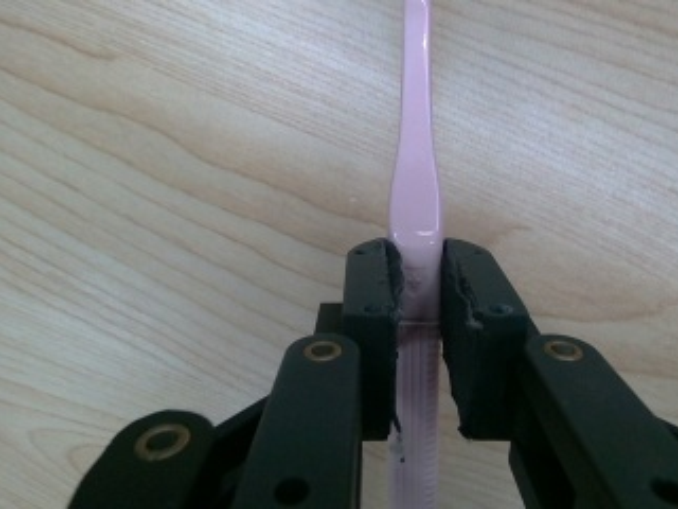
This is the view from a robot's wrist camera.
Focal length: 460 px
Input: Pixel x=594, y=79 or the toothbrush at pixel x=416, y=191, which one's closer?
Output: the toothbrush at pixel x=416, y=191
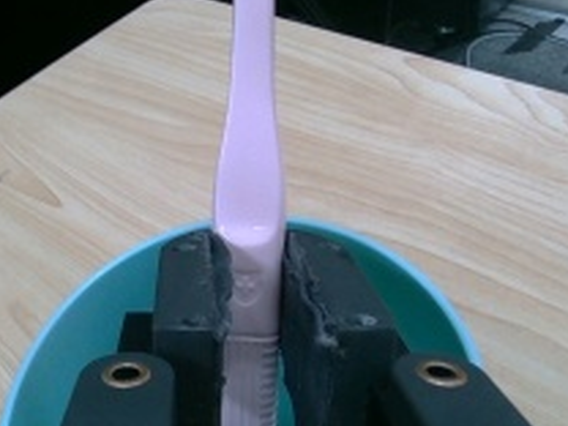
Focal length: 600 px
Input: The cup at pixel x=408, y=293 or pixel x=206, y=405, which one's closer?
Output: pixel x=206, y=405
